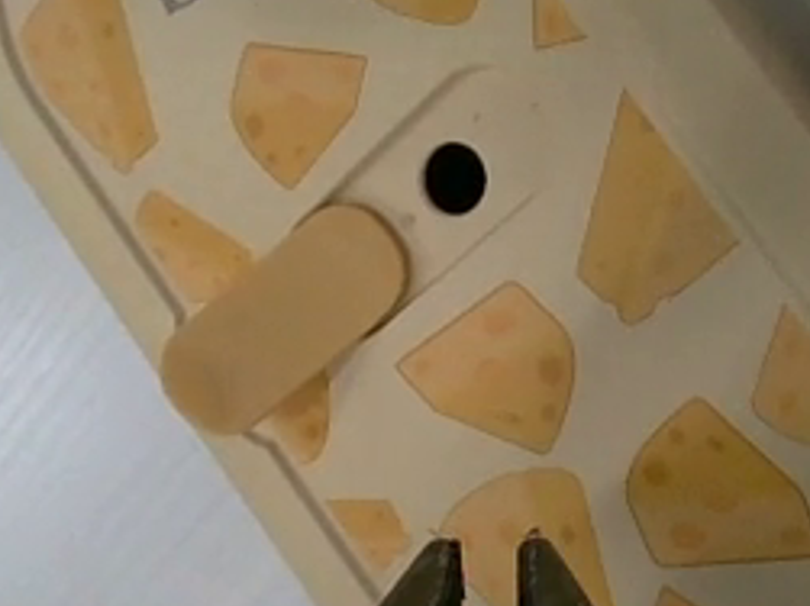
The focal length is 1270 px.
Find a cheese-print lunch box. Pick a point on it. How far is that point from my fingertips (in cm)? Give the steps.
Where the fingertips would meet: pixel (481, 572), depth ≈ 14.9 cm
Cheese-print lunch box: pixel (459, 211), depth ≈ 17.7 cm
Forward = object depth − fingertip depth = 17.7 − 14.9 = 2.8 cm
Right of the fingertips ≈ -0.4 cm
Down from the fingertips ≈ -4.7 cm
Straight-line distance = √(forward² + right² + down²) = √(2.8² + (-0.4)² + (-4.7)²) = 5.5 cm
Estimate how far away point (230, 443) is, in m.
0.195
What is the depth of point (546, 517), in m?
0.175
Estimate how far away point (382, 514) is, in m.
0.187
